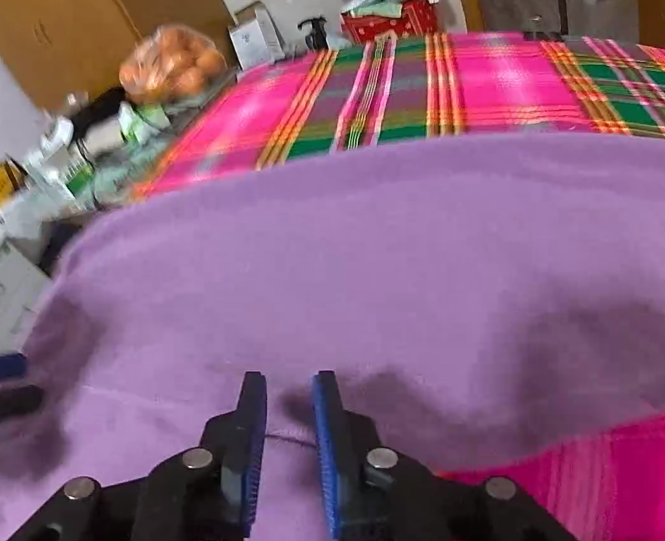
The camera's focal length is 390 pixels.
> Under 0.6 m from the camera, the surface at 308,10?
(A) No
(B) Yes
A
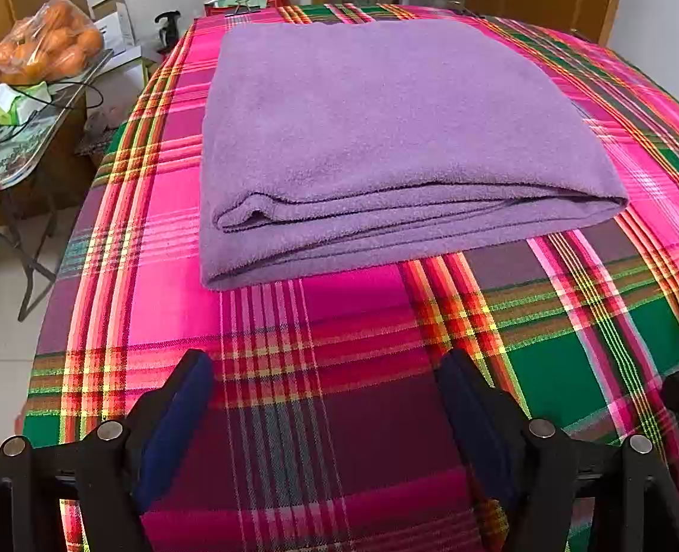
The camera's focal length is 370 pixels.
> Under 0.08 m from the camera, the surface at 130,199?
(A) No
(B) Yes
A
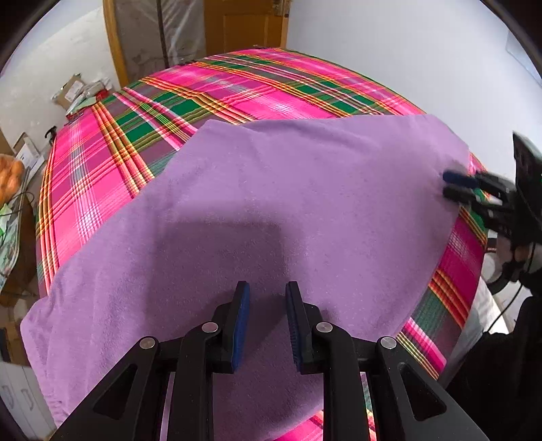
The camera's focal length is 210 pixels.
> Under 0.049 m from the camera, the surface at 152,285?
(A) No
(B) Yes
A
